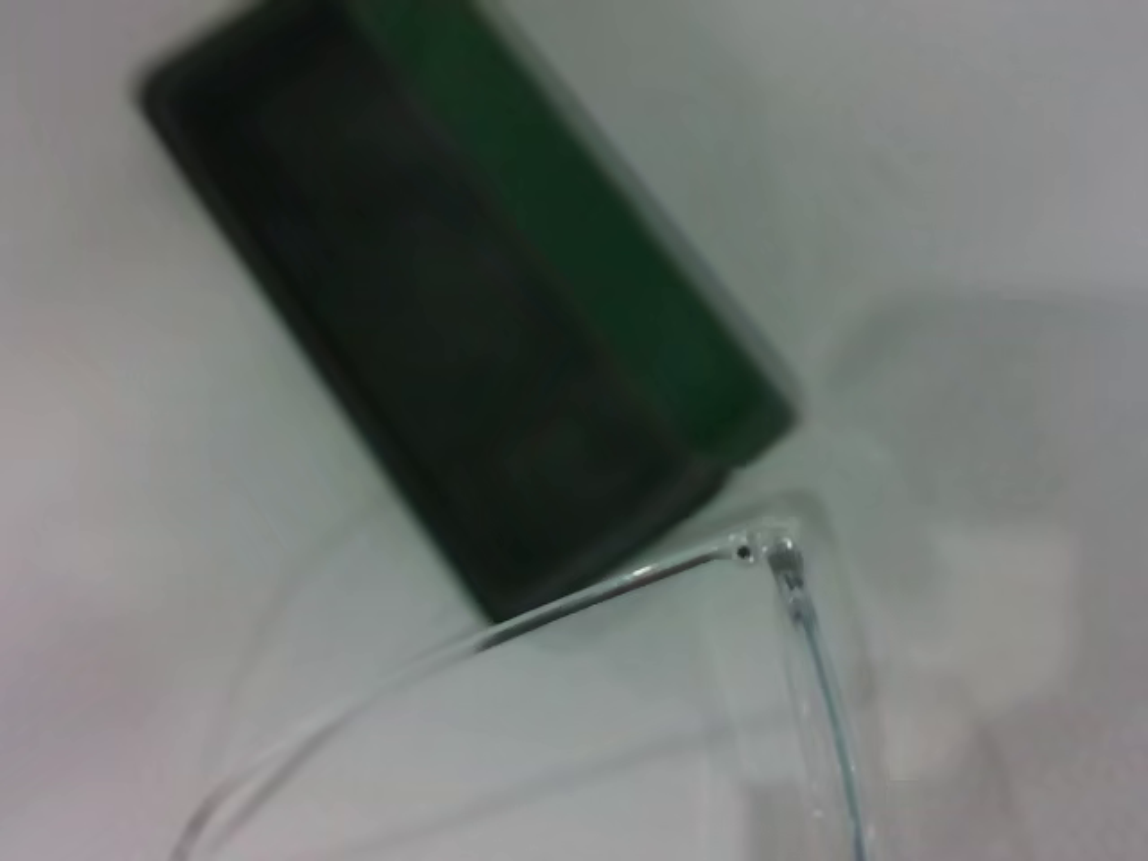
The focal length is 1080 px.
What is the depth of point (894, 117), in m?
0.258
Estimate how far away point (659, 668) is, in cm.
22.9
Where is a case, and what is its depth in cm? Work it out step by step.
Location: (487, 359)
Edges: (314, 367), (614, 159)
Size in the image = √((614 − 314)² + (367 − 159)²) = 365 px
Real size ≈ 8.6 cm
Depth = focal length × real size ÷ size in the image = 1080 × 8.6 ÷ 365 = 25.4 cm
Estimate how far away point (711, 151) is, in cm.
25.7
